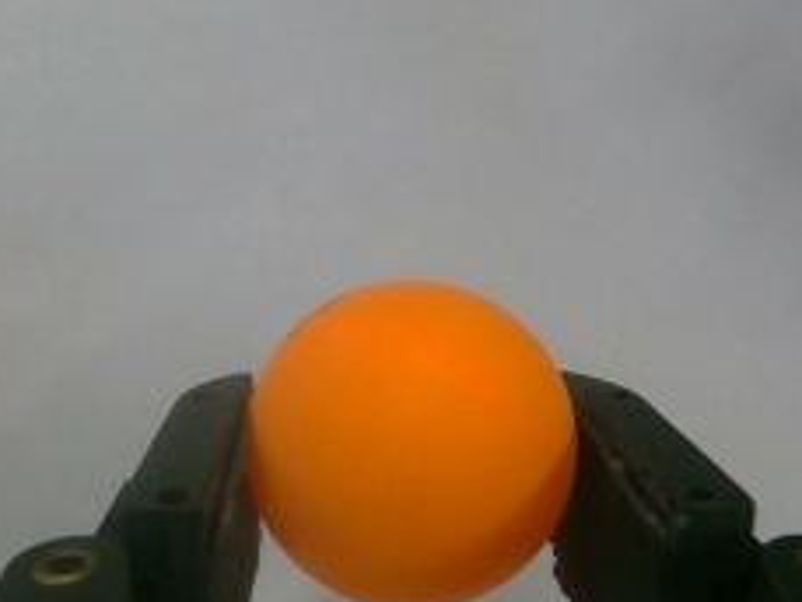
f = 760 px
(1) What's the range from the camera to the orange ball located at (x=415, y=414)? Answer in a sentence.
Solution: The camera is separated from the orange ball located at (x=415, y=414) by 0.067 metres.
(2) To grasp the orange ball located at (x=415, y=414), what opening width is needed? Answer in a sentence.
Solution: The orange ball located at (x=415, y=414) measures 0.033 metres across.
